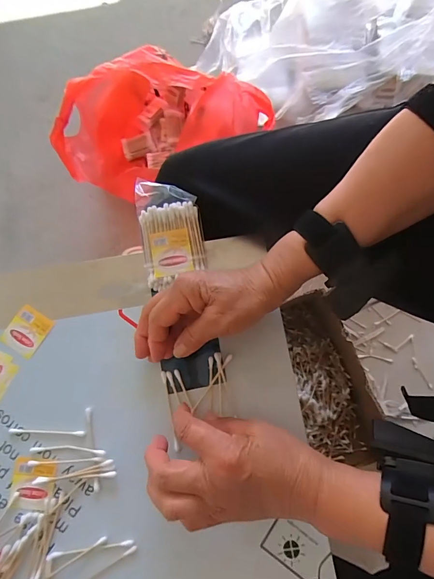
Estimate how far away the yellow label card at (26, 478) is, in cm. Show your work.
Opposite edges: (32, 457), (32, 510)
Physical size ≈ 4.9 cm
Size in the image = 510 − 457 = 53 px
Focal length ≈ 360 px
Depth = focal length × physical size ÷ size in the image = 360 × 4.9 ÷ 53 = 33.3 cm
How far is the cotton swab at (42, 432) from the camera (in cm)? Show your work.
Opposite edges: (8, 431), (85, 434)
Physical size ≈ 7.3 cm
Size in the image = √((85 − 8)² + (434 − 431)²) = 77 px
Depth = focal length × physical size ÷ size in the image = 360 × 7.3 ÷ 77 = 34.1 cm
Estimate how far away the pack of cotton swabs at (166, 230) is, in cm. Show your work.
Opposite edges: (140, 180), (158, 292)
Physical size ≈ 11.4 cm
Size in the image = √((158 − 140)² + (292 − 180)²) = 113 px
Depth = focal length × physical size ÷ size in the image = 360 × 11.4 ÷ 113 = 36.3 cm
